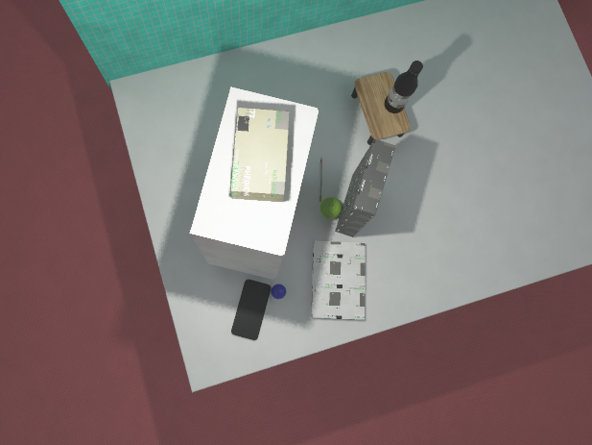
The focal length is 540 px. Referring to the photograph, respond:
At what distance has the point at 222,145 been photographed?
1.139 metres

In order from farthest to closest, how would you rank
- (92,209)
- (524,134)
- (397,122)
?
(92,209) > (524,134) > (397,122)

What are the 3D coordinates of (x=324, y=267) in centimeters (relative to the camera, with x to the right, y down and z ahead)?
(8.2, 12.9, 155.4)

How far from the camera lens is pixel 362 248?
157.4 cm

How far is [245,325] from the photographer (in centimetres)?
151.3

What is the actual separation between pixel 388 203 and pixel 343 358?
1.044 metres

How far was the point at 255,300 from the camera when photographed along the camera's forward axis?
5.017 feet

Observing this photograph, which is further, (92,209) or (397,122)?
(92,209)

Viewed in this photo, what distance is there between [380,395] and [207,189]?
64.35 inches

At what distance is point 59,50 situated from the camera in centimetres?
263.0

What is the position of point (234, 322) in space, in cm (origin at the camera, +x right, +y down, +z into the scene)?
(-17.2, 27.9, 151.2)

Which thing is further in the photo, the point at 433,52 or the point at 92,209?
the point at 92,209

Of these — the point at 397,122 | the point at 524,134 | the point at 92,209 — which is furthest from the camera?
the point at 92,209

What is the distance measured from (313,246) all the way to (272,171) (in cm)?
54.1

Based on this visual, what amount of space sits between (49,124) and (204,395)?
1456mm

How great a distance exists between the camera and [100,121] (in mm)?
2572

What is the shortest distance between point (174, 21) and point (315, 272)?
789 millimetres

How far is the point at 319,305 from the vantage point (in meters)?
1.531

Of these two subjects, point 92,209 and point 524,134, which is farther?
point 92,209

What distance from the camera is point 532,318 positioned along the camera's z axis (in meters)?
2.534

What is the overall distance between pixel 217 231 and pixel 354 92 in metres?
0.767

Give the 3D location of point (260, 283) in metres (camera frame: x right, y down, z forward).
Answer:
(-0.101, 0.172, 1.540)

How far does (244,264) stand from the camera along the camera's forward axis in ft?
4.532
